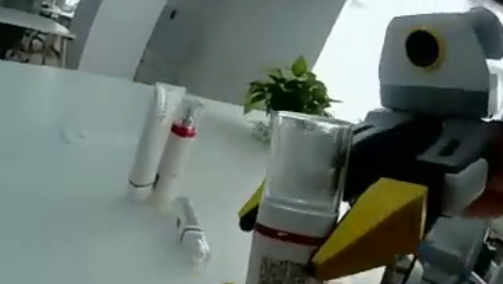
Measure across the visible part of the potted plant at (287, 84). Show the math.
Actual span ≈ 32.5 cm
Endpoints: (250, 83), (326, 87)
Span in pixels = √((326 - 250)² + (87 - 83)²) = 76 px
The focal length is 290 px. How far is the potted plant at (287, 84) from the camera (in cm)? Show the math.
Distance from the camera = focal length × actual span / span in pixels = 290 × 32.5 / 76 = 124.0 cm
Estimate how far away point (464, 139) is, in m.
0.123
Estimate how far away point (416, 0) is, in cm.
226.8
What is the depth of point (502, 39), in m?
0.136
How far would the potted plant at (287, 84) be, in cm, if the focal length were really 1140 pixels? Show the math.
Distance from the camera = focal length × actual span / span in pixels = 1140 × 32.5 / 76 = 487.5 cm
